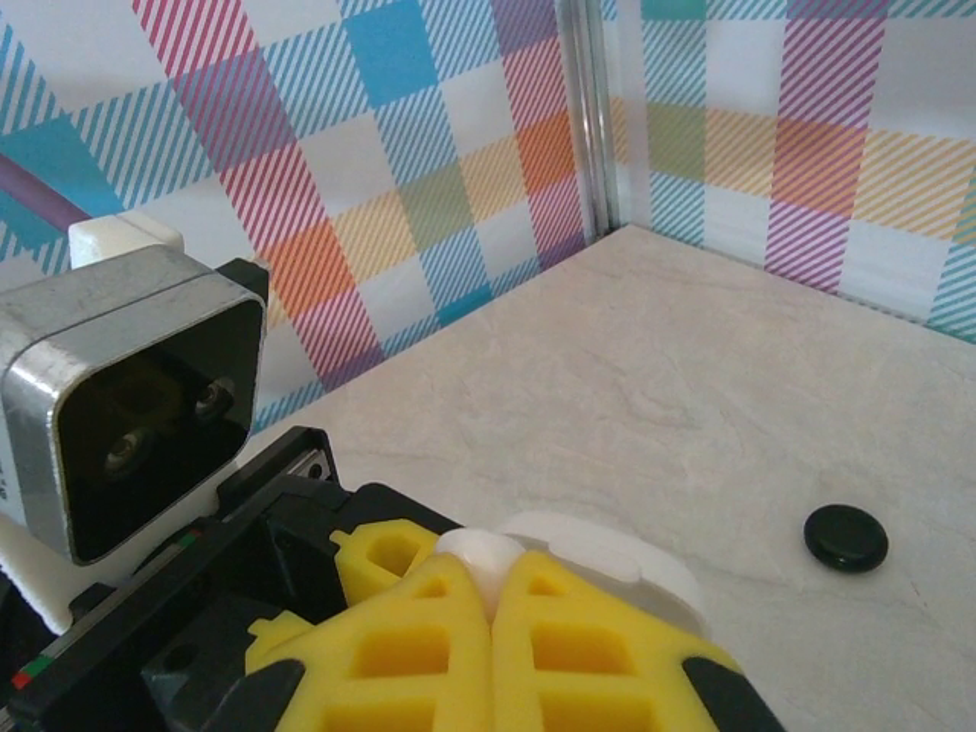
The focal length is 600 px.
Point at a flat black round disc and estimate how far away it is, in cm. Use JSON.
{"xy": [847, 537], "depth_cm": 39.6}
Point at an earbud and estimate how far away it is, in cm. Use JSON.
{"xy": [481, 552], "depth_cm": 8.8}
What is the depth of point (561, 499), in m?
0.496
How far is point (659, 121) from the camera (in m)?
0.719
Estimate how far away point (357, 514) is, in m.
0.129
